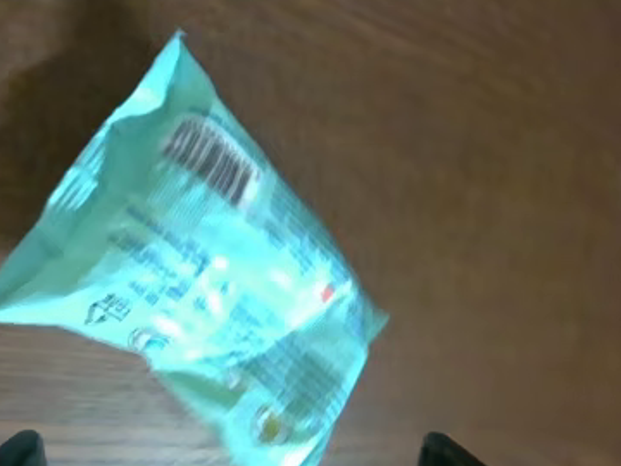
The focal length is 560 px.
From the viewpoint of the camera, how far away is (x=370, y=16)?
0.205 metres

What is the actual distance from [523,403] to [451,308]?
86 millimetres

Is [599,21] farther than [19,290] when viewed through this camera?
Yes

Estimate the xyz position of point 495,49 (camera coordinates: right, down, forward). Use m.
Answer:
(0.074, -0.075, 0.245)

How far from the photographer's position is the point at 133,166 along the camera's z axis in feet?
0.438

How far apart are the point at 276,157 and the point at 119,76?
0.193ft

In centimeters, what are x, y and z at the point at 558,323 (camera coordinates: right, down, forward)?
(12.5, 4.7, 30.8)

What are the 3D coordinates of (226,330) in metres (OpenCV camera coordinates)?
(-0.024, 0.027, 0.155)

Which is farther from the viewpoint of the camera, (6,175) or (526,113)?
(526,113)

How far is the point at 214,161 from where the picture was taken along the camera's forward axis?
142 mm

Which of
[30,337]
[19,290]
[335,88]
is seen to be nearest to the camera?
[19,290]

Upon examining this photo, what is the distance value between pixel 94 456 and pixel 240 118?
119mm

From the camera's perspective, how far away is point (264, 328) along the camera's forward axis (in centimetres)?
16.4

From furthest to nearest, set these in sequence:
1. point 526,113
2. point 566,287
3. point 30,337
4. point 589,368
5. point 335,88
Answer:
point 589,368 → point 566,287 → point 526,113 → point 335,88 → point 30,337

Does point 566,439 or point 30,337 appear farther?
point 566,439

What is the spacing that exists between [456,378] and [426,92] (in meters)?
0.130

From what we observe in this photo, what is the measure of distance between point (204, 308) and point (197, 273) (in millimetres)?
11

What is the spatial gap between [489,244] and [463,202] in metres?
0.028

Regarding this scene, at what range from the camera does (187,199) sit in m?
0.137

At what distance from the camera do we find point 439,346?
10.11 inches

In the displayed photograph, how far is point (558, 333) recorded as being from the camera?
30.9 centimetres

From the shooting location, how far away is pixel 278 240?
0.510 ft

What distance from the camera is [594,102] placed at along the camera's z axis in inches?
11.47
